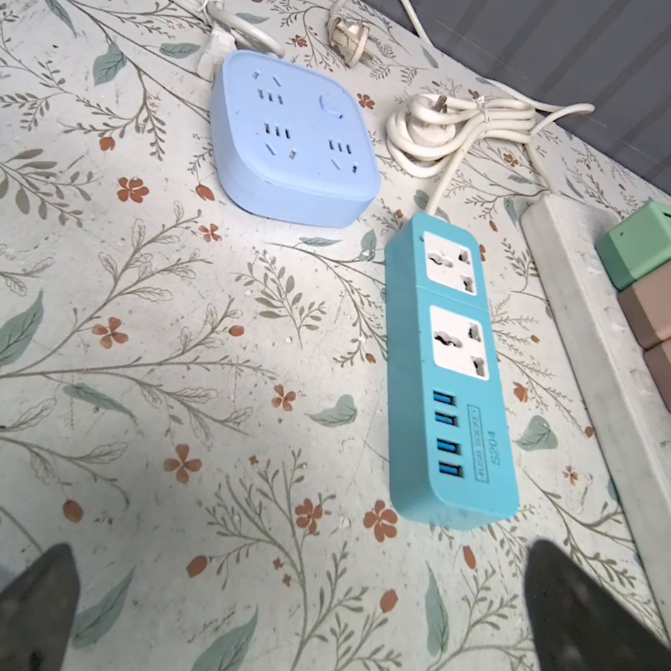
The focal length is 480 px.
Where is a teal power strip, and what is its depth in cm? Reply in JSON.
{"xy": [451, 386], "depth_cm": 23.3}
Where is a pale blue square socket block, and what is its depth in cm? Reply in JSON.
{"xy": [292, 145], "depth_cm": 26.6}
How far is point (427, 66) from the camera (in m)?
0.453
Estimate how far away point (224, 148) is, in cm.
25.9
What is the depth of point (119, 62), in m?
0.295
